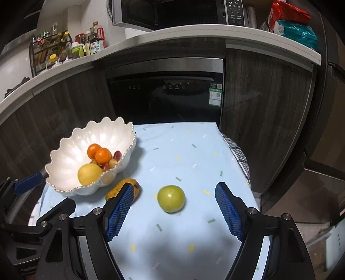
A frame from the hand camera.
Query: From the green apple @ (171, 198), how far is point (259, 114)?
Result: roughly 15.9 inches
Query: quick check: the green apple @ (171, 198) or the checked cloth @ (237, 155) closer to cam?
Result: the green apple
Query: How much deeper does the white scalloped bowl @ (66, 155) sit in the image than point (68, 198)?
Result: roughly 8.7 inches
